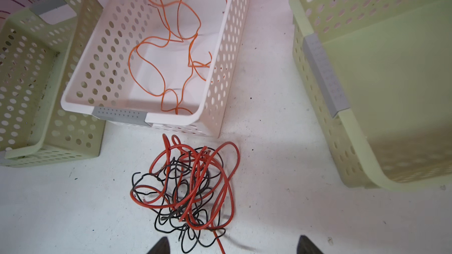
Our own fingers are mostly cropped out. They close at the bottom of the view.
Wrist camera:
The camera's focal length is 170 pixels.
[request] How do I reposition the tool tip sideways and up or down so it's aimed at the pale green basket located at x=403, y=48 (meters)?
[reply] Right 0.226 m, up 0.099 m
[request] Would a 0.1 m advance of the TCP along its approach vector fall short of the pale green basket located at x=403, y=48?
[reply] Yep
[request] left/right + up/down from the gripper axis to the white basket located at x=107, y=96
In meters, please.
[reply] Left 0.198 m, up 0.036 m
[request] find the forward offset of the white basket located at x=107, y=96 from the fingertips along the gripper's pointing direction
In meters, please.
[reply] 0.223 m
